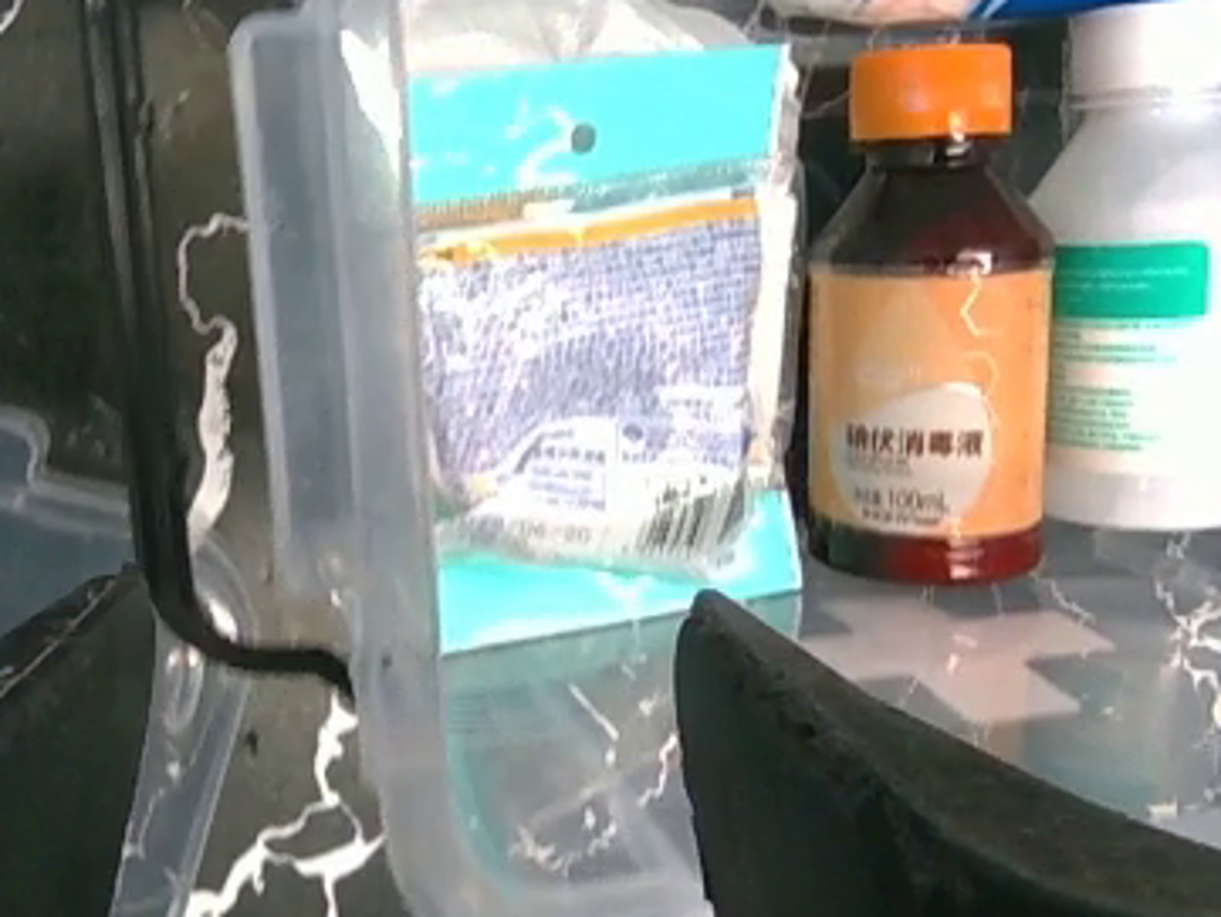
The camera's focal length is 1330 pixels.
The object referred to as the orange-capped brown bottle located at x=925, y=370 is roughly 9.8 cm long.
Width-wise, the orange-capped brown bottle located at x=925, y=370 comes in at 4.3 cm.
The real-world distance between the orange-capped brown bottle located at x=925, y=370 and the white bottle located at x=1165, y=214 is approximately 5.4 cm.
